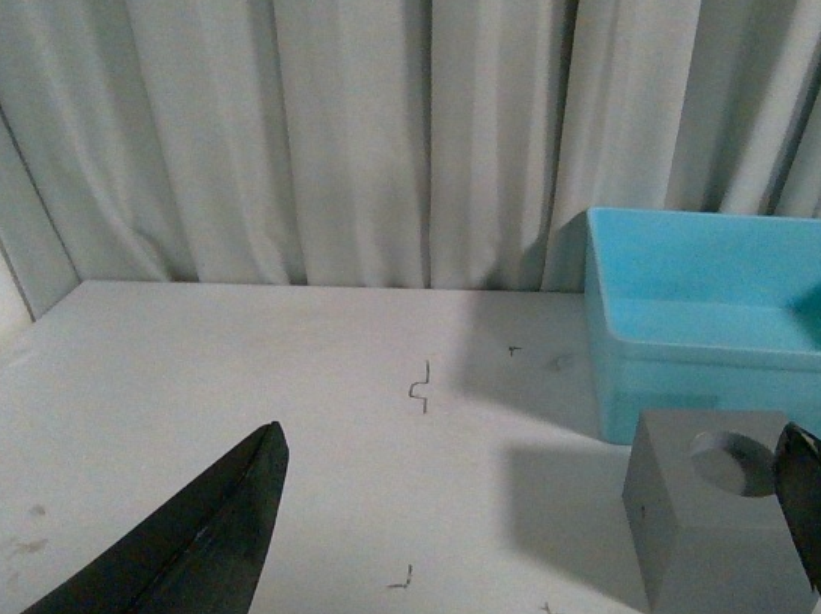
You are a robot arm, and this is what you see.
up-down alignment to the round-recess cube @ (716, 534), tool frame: 18.4cm down
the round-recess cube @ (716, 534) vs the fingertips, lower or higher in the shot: lower
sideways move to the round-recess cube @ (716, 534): 12.0cm to the right
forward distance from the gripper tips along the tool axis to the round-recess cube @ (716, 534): 12.7cm
